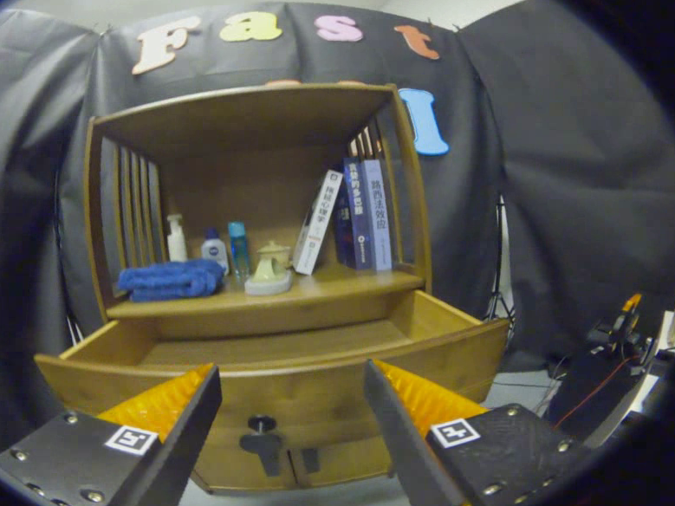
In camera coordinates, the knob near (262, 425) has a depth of 0.211 m.
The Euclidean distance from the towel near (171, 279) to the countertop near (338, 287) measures 0.276 m.
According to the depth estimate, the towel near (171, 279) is 0.402 m from the camera.
